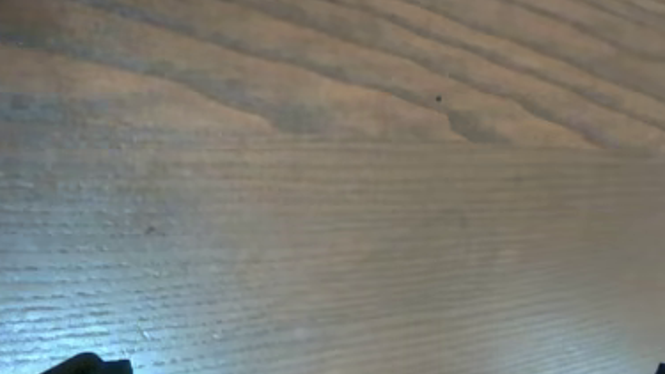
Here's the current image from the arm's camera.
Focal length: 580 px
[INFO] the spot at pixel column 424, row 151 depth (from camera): 0.239 m
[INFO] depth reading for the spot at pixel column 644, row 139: 0.317 m
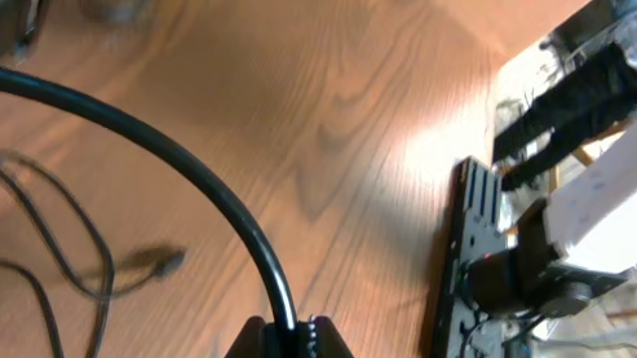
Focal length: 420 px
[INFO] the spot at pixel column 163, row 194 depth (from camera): 0.356 m
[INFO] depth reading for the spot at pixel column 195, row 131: 0.403 m
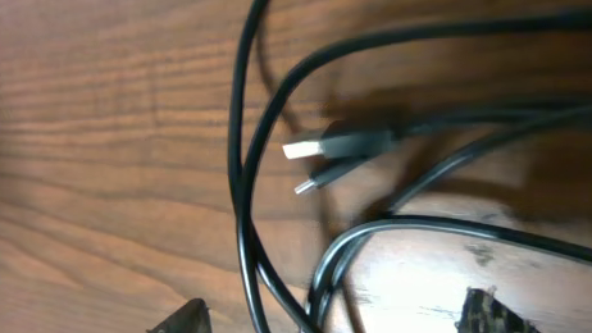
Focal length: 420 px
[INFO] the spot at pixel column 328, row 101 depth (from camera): 0.141 m
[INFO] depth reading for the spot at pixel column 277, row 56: 0.149 m
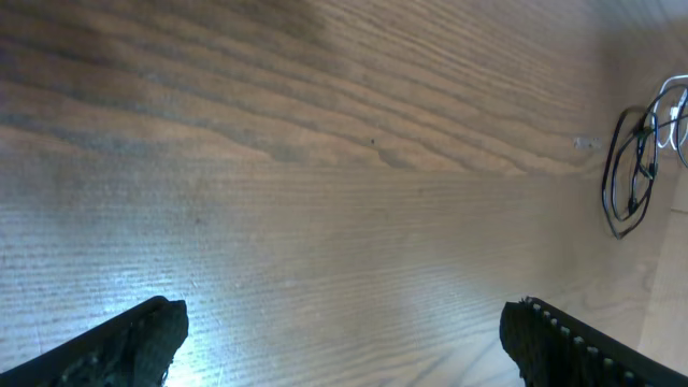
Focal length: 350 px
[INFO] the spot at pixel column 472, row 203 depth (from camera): 0.322 m
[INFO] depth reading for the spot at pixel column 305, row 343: 0.239 m
